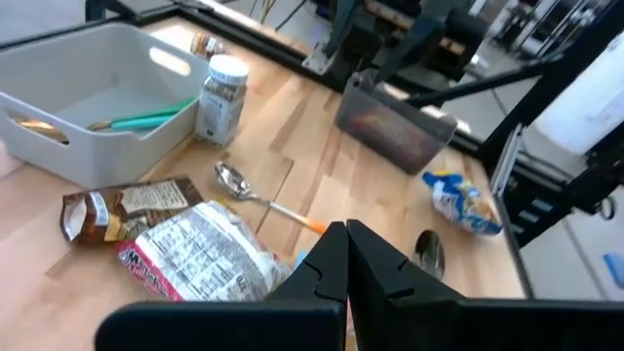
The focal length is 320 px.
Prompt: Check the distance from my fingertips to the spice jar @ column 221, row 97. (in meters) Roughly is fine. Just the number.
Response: 0.30

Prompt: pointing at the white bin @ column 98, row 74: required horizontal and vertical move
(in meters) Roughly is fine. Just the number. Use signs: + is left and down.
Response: 0.28, -0.04

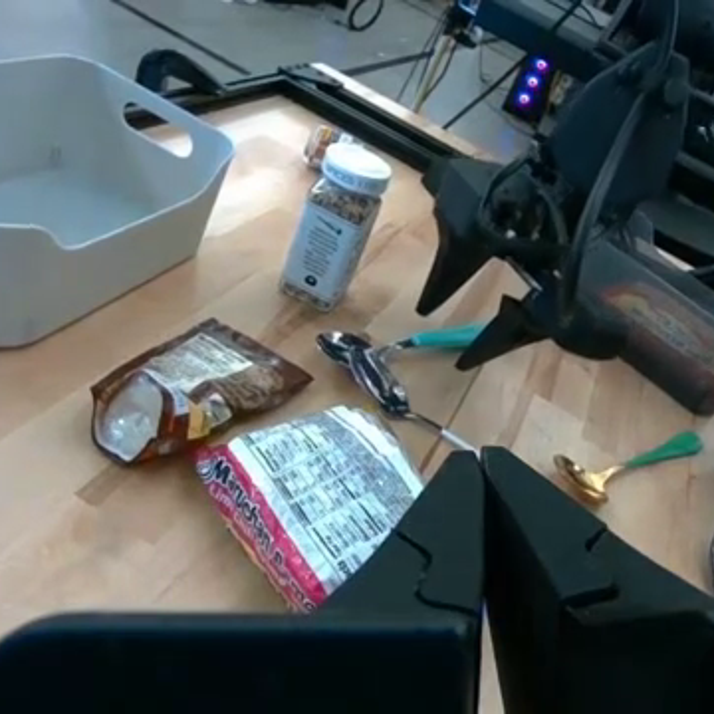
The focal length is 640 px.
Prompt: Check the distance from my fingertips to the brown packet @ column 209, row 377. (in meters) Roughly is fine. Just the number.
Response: 0.27

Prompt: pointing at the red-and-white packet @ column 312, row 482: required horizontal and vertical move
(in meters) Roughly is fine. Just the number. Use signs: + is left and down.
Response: 0.06, 0.09

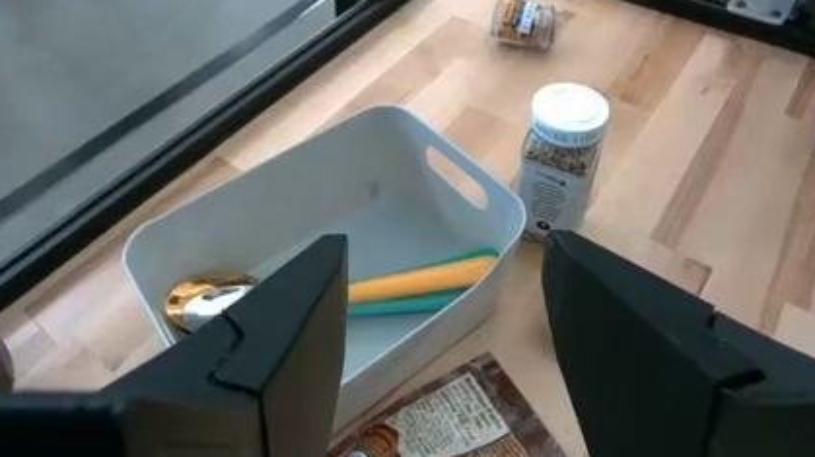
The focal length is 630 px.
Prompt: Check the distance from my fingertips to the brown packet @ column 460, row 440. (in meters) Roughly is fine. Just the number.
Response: 0.26

